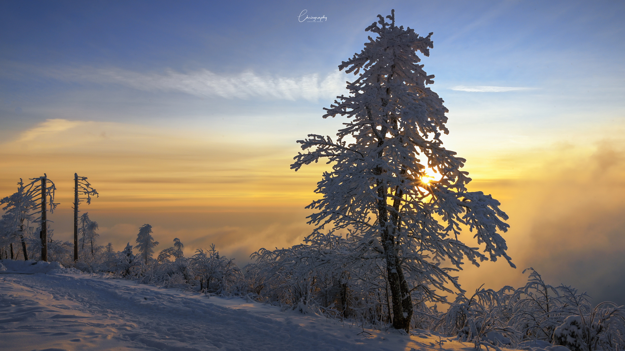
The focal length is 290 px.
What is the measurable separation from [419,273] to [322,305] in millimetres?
3817

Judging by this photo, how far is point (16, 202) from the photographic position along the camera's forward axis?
73.7 ft

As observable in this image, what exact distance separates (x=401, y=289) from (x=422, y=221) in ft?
6.85

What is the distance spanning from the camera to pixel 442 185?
7.34 m

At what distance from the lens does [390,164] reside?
7082 millimetres

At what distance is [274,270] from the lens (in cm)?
1033

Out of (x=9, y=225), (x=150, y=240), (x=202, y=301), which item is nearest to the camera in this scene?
(x=202, y=301)

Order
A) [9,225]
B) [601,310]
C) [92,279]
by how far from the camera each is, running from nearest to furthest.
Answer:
[601,310], [92,279], [9,225]

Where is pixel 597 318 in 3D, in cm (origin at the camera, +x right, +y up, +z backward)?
(703, -353, -720)

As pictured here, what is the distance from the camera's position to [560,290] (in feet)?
29.3

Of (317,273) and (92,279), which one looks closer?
(317,273)

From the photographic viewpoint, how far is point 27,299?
8.12 m

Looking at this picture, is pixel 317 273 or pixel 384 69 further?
pixel 317 273

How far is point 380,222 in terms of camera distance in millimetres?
8039

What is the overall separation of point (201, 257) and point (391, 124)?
37.3 ft

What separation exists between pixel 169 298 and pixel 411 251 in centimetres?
831

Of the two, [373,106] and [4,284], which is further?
[4,284]

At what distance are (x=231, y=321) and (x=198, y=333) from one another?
123 centimetres

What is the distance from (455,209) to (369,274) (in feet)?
15.0

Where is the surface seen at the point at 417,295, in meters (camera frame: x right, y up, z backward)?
(3.46, -3.98, -9.62)

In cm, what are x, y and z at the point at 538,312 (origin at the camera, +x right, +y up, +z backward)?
(690, -418, -892)

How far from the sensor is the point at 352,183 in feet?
25.1

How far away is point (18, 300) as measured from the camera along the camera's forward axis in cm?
789
